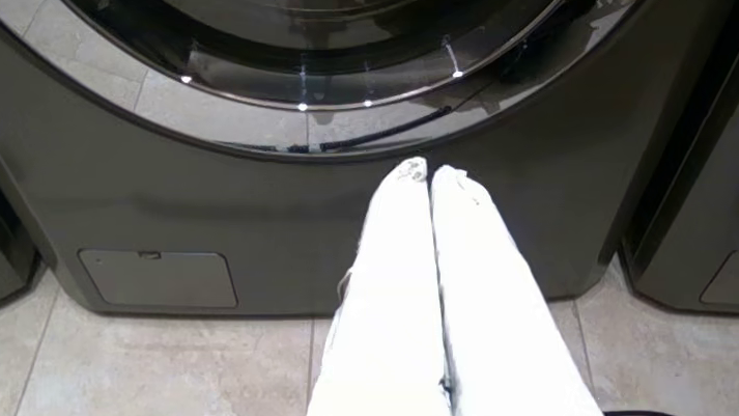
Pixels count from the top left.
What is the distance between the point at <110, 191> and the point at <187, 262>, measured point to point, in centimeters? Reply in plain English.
A string stretched from the point at <110, 191> to the point at <187, 262> would measure 12.6 centimeters.
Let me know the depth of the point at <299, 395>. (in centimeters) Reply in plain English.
Seen from the camera, the point at <299, 395> lies at a depth of 78.9 centimeters.
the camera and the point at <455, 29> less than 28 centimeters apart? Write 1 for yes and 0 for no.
0
